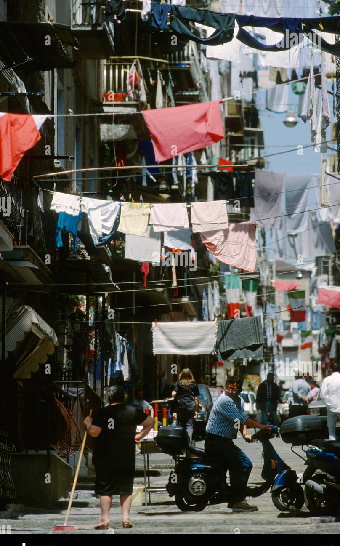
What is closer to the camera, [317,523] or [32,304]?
[317,523]

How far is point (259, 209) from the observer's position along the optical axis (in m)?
21.0

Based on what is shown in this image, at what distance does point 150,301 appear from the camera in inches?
1061

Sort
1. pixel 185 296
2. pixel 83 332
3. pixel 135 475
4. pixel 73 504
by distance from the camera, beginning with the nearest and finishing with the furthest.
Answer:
pixel 73 504
pixel 135 475
pixel 83 332
pixel 185 296

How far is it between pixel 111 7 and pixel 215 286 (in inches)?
799

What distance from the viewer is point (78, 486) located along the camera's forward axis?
41.7ft

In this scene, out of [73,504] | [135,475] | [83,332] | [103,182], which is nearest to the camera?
[73,504]

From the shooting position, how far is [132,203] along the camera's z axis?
1610 cm

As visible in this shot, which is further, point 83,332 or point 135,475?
point 83,332

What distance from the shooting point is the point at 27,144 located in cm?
978

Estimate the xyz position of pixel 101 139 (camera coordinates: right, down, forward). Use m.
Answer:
(-1.97, -3.83, 21.41)

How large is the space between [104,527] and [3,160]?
480 cm

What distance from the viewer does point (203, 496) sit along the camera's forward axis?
9.44m

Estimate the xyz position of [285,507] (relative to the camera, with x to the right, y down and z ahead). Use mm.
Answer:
(1450, 2937, 9286)

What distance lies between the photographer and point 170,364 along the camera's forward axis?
34901mm

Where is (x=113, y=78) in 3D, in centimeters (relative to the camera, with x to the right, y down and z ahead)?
(-160, -550, 2111)

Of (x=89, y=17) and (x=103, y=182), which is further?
(x=103, y=182)

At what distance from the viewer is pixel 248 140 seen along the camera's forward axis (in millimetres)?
66940

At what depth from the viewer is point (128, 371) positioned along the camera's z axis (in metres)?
20.5

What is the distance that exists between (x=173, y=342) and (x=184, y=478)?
1061cm

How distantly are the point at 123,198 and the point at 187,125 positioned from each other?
9839 mm

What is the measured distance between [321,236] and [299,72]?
6.40 m

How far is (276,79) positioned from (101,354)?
794 inches
